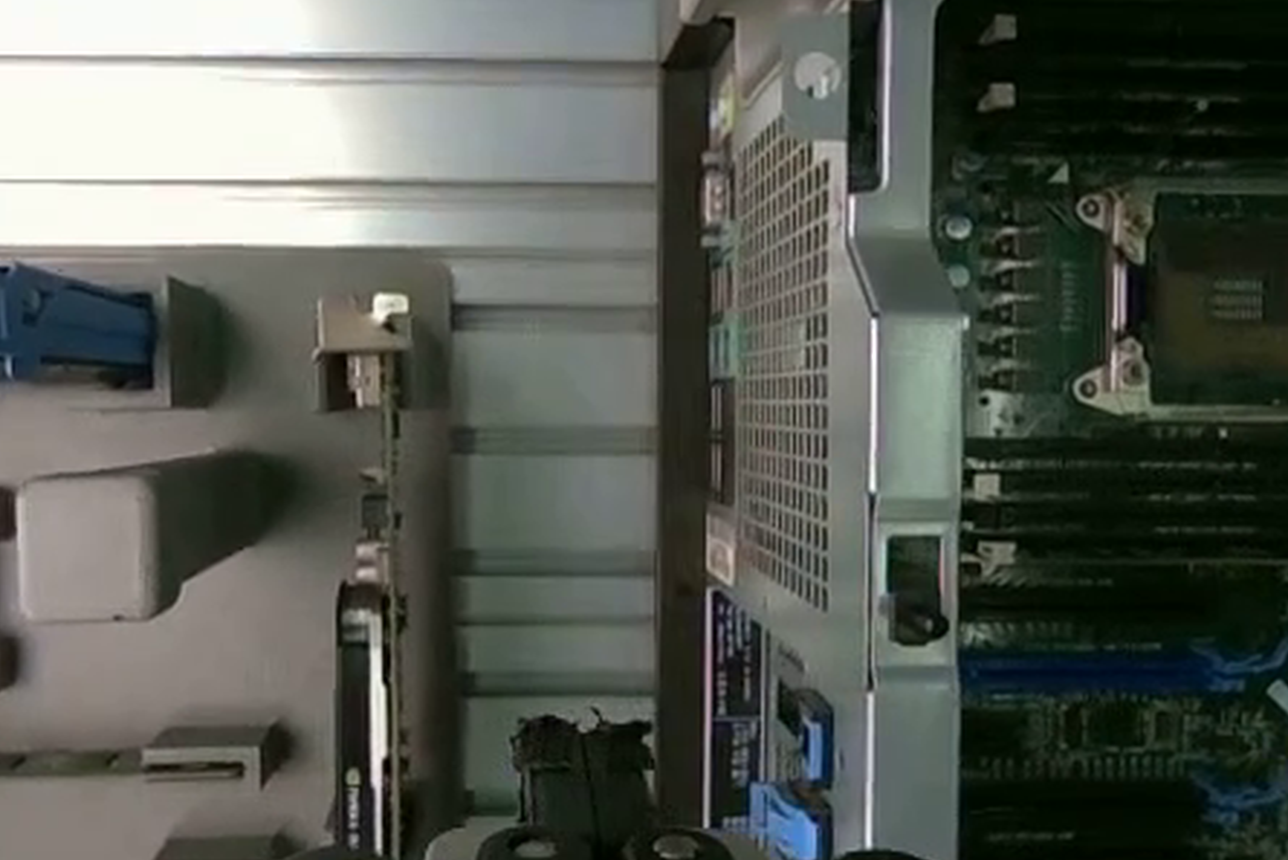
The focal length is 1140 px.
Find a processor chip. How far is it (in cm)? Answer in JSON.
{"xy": [1237, 288], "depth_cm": 35.3}
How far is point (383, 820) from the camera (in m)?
0.292
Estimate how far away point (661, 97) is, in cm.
35.4
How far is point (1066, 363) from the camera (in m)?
0.354
